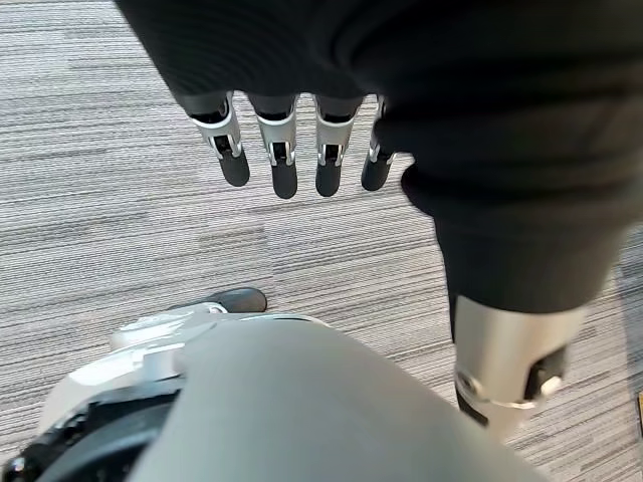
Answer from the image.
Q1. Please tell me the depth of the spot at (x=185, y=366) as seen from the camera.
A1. ~120 millimeters

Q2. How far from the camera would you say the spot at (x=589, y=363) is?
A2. ~735 millimeters

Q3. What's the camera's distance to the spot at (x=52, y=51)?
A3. ~520 millimeters

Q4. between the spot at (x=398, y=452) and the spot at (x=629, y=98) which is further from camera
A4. the spot at (x=398, y=452)

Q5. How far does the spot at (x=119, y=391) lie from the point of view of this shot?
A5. ~128 millimeters

